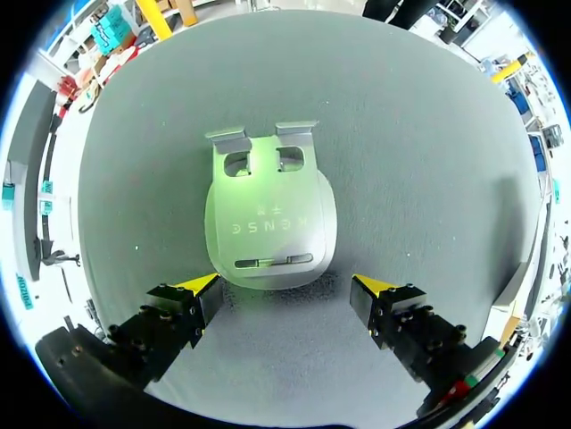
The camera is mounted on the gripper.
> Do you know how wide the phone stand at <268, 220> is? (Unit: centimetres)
Just about 8.4 centimetres.
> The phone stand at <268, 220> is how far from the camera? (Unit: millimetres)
It's 97 millimetres away.
